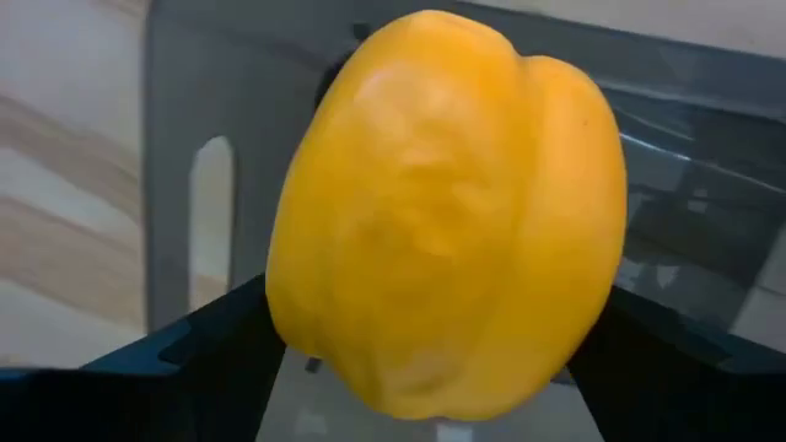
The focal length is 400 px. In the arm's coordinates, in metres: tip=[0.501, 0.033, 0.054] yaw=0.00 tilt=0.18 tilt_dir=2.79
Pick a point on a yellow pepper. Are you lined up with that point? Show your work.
Yellow pepper: at (446, 243)
Spot straight below the gripper: (430, 288)
Offset right in the picture ~ 0.004 m
Offset up in the picture ~ 0.025 m
Picture right, in the arm's axes = (cos(yaw), sin(yaw)) = (cos(0.00), sin(0.00)) = (1.000, 0.000)
Picture up, in the arm's axes = (-sin(yaw), cos(yaw)) = (0.000, 1.000)
Move = offset right * picture right + offset up * picture up = 0.004 * (1.000, 0.000) + 0.025 * (0.000, 1.000) = (0.004, 0.025) m
Target = tip + move = (0.501, 0.033) + (0.004, 0.025) = (0.505, 0.058) m
Length of the move = sqrt(0.004**2 + 0.025**2) = 0.025 m
Lined up (within 0.02 m)? 0.025 >= 0.02, so no
